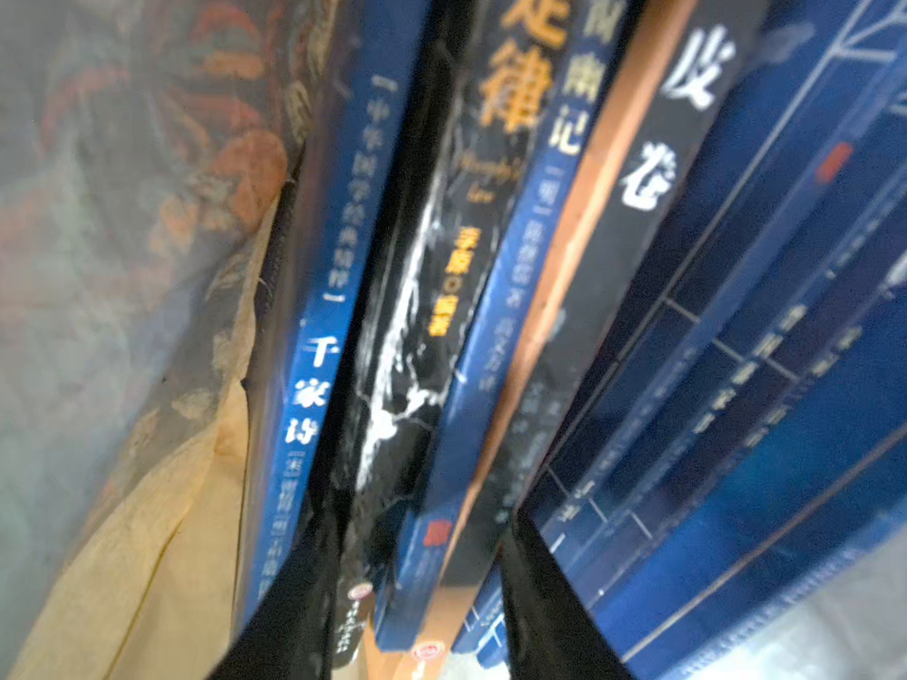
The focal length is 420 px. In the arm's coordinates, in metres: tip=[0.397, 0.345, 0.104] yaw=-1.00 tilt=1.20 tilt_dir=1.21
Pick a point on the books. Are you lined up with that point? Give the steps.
Books: at (474, 239)
Spot straight below the gripper: (423, 536)
Error right in the picture ~ 0.050 m
Error up in the picture ~ 0.041 m
Picture right, in the arm's axes = (cos(yaw), sin(yaw)) = (cos(-1.00), sin(-1.00)) = (0.540, -0.841)
Picture up, in the arm's axes = (-sin(yaw), cos(yaw)) = (0.841, 0.540)
Move = error right * picture right + error up * picture up = 0.050 * (0.540, -0.841) + 0.041 * (0.841, 0.540) = (0.061, -0.020) m
Target = tip + move = (0.397, 0.345) + (0.061, -0.020) = (0.458, 0.325) m
Length of the move = sqrt(0.061**2 + (-0.020)**2) = 0.064 m
Lined up (within 0.02 m)? 0.064 >= 0.02, so no
